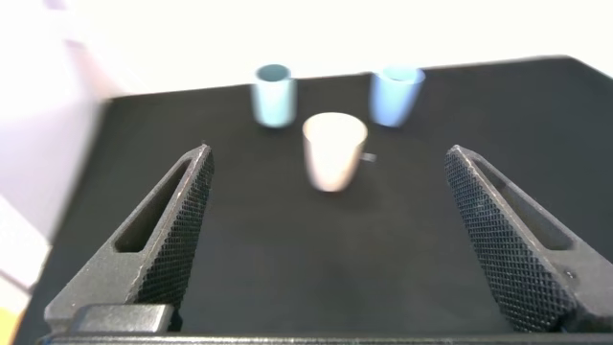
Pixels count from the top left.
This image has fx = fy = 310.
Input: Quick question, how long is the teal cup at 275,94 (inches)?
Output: 4.6 inches.
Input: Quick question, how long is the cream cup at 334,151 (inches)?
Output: 4.6 inches.
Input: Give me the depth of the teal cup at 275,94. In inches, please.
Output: 21.1 inches.
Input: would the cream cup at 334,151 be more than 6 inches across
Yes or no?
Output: No.
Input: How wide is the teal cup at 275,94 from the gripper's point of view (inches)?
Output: 3.1 inches.
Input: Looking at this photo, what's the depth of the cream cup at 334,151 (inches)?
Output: 16.3 inches.
